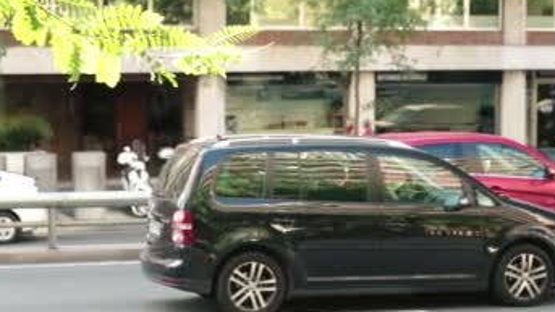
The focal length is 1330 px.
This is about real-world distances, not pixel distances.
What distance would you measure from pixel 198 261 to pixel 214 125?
848 inches

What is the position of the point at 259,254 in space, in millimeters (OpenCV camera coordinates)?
(-164, 913, 12308)

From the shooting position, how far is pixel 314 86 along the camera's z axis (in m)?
34.6

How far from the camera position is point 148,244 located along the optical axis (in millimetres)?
12842

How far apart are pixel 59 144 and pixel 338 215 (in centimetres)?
2321

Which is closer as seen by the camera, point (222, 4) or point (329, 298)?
point (329, 298)

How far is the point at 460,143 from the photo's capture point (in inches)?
647

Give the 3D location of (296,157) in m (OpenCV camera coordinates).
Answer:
(0.18, 0.02, 12.44)

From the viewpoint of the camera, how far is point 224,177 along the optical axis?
12.2m

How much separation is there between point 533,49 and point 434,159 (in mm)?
23828

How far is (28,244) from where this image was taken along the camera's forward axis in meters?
19.8

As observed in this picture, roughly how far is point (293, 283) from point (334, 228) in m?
0.64

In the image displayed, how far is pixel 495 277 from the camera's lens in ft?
42.4

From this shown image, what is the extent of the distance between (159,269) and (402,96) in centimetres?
2339

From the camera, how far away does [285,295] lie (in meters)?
12.4

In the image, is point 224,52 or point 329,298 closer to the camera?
point 224,52

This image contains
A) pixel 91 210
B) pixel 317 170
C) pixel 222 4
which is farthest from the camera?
pixel 222 4

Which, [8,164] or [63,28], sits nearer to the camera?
[63,28]

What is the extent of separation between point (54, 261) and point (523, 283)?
259 inches

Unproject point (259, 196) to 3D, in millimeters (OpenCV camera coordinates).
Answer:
(-164, 374, 12301)

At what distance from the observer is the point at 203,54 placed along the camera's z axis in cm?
370

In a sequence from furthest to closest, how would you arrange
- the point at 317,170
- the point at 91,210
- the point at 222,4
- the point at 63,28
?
the point at 222,4 → the point at 91,210 → the point at 317,170 → the point at 63,28

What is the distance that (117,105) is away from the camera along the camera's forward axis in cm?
3510
